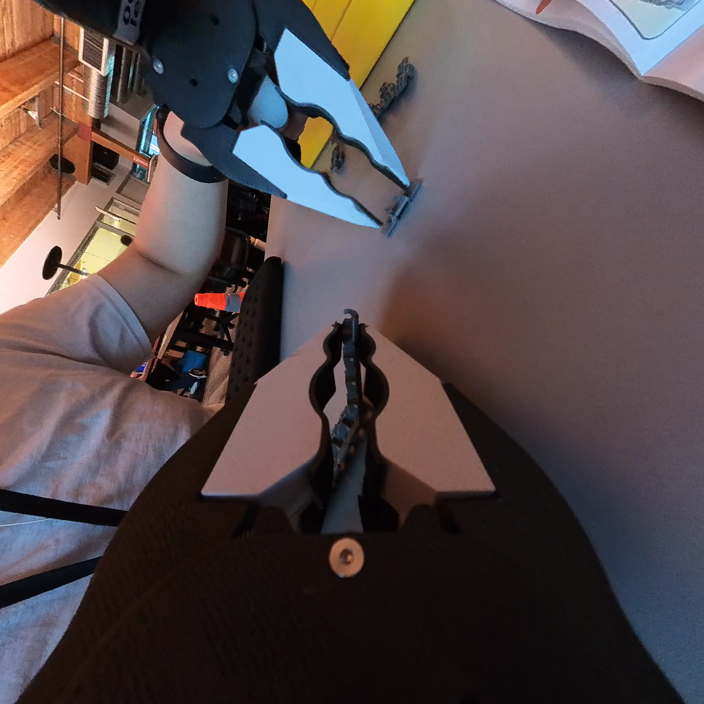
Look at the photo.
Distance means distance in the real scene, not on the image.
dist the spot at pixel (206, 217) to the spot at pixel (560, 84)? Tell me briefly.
The distance is about 318mm.
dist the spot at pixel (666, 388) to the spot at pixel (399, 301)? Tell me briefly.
The distance is about 117mm.
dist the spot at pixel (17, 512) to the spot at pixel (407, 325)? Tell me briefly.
The distance is about 335mm.
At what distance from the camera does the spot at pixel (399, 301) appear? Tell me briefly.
About 173mm from the camera.
